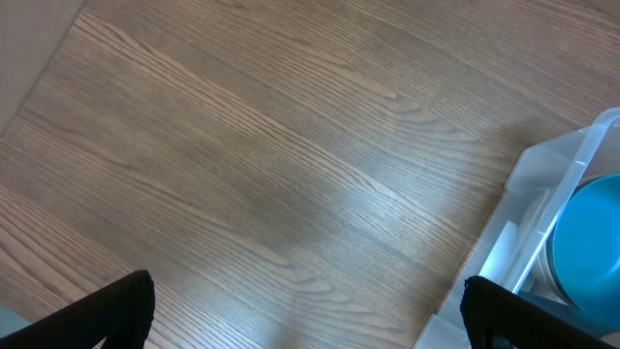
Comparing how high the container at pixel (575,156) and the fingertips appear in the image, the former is higher.
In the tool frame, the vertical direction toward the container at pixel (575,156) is down.
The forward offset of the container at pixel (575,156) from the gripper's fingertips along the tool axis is 8.7 in.
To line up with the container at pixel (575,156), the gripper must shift right.
